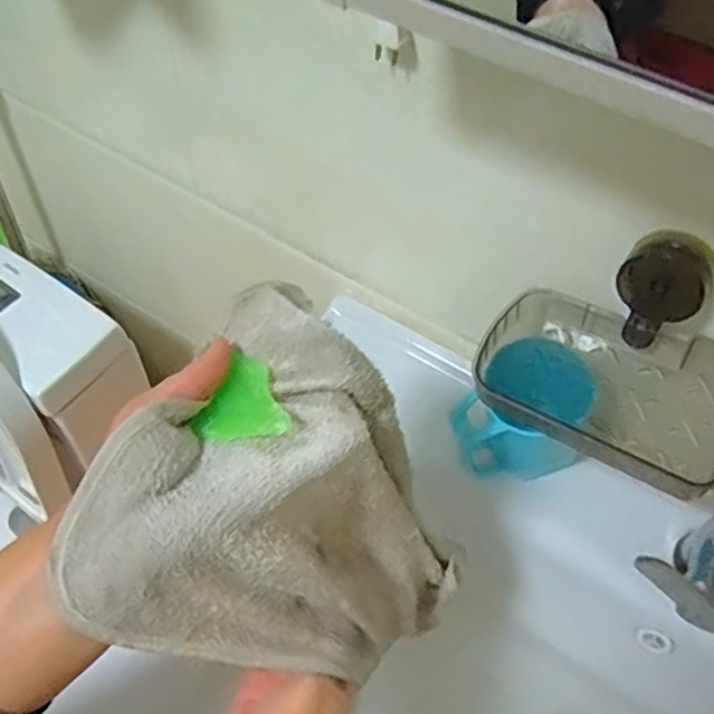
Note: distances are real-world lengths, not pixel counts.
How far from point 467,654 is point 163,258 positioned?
2.648 feet

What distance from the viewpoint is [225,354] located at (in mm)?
353

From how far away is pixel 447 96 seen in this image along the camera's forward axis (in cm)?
52.6

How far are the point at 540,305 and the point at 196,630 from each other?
393 mm

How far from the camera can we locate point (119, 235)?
1146 mm

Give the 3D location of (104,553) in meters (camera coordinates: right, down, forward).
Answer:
(-0.106, 0.082, 0.289)

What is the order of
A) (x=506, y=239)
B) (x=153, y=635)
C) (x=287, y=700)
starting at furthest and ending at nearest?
(x=506, y=239) > (x=287, y=700) > (x=153, y=635)

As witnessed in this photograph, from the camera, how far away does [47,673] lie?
11.32 inches

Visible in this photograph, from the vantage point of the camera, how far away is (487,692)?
0.66 metres

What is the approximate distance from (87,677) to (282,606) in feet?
0.74

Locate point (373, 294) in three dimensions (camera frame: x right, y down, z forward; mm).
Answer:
(16, -62, 721)

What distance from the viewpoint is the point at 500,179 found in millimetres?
558

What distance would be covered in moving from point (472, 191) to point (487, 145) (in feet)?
0.14

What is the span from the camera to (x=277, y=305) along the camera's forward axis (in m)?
0.37

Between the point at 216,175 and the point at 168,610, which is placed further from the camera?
the point at 216,175

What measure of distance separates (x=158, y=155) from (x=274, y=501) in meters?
0.78

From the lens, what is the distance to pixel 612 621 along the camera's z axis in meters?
0.64

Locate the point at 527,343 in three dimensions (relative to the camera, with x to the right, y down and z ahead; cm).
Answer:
(13.3, -1.0, 56.3)

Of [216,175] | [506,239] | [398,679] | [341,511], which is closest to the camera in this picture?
[341,511]

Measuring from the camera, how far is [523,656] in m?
0.66

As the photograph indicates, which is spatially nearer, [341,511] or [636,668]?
[341,511]

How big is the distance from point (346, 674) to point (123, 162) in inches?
32.74

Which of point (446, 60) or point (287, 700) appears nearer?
point (287, 700)
